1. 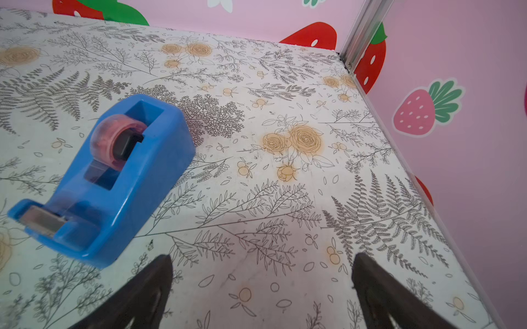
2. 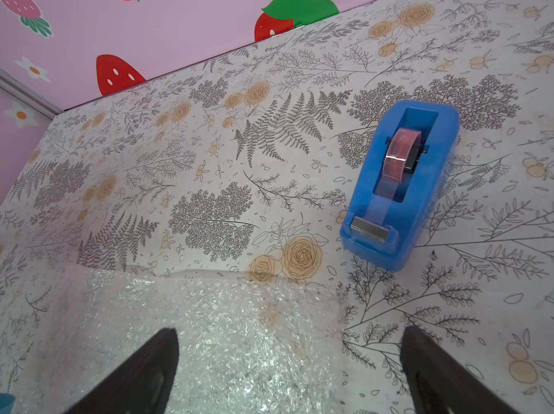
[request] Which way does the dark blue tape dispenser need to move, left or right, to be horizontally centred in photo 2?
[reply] Left.
